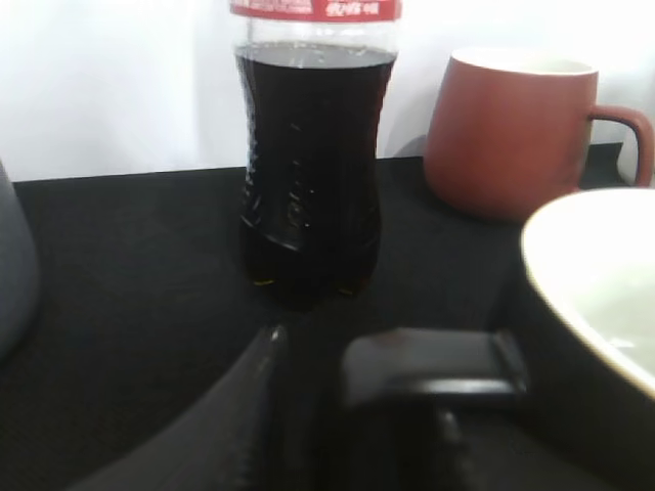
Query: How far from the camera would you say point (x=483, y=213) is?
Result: About 28.3 centimeters
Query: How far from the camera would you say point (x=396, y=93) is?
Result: About 34.6 centimeters
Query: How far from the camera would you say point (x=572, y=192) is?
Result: About 28.5 centimeters
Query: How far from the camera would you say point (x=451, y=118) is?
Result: About 28.1 centimeters
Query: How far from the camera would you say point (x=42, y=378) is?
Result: About 16.7 centimeters
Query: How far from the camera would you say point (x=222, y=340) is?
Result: About 18.6 centimeters
